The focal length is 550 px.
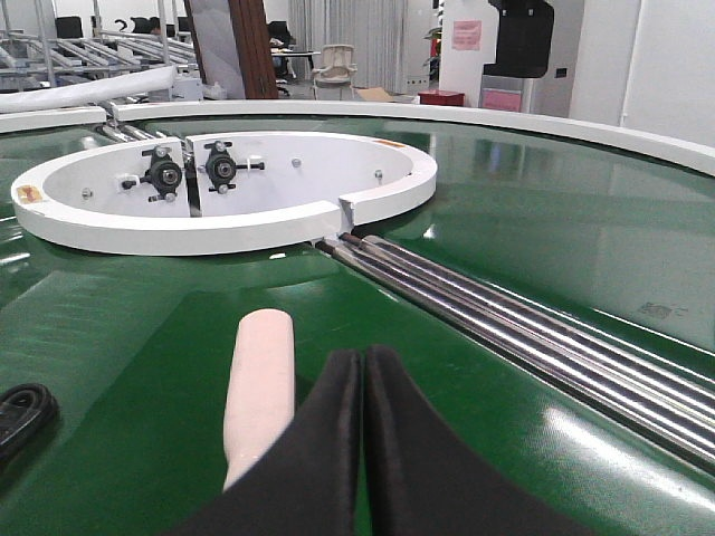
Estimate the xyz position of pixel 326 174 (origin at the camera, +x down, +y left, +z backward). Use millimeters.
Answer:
(-155, 68, -1149)

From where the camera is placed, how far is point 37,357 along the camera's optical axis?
43.8cm

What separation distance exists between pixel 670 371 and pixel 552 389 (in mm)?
100

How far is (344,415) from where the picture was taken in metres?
0.089

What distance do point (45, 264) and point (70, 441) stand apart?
1.063 ft

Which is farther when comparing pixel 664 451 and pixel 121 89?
pixel 121 89

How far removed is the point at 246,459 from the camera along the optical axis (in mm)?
251

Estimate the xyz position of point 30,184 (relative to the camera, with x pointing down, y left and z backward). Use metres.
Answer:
(-0.089, 0.454, -0.766)

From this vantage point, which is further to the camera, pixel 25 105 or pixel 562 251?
pixel 25 105

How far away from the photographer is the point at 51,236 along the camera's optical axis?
65.0cm

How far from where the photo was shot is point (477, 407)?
1.255 ft

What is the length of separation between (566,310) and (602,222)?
0.949 ft

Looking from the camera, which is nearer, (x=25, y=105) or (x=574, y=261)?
(x=574, y=261)

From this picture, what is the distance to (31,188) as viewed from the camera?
746mm

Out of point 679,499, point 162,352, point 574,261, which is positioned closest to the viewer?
point 679,499

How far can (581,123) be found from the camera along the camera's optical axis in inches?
52.86

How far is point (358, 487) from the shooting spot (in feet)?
0.332

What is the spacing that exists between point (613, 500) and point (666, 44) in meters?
3.627

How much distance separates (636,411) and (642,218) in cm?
47.3

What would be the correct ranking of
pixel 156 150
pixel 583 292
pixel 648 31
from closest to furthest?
pixel 583 292 < pixel 156 150 < pixel 648 31

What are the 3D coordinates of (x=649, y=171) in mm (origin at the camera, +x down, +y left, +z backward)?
(-144, -538, -1033)

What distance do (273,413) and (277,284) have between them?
0.288m

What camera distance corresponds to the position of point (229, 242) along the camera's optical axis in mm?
622
